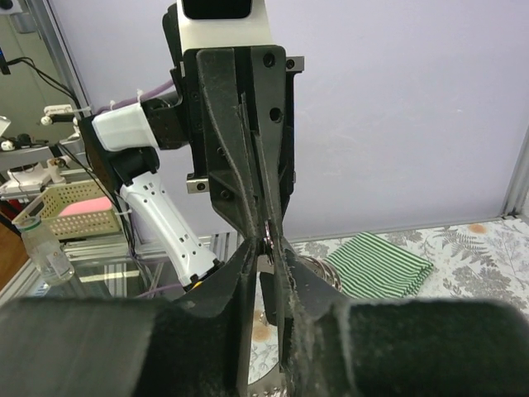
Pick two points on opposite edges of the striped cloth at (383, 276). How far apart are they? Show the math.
Physical size: about 19.2 cm
Edge pixels: (335, 252), (417, 293)
Size in pixels = sqrt((417 - 335)^2 + (293 - 252)^2) = 92 px
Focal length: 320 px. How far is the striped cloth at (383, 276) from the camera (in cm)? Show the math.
Distance from the camera = focal length * physical size / size in pixels = 320 * 19.2 / 92 = 66.8 cm
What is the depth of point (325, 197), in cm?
83.8
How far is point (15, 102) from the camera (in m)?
2.152
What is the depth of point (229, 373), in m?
0.065
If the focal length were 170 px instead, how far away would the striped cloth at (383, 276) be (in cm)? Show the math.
Distance from the camera = focal length * physical size / size in pixels = 170 * 19.2 / 92 = 35.5 cm
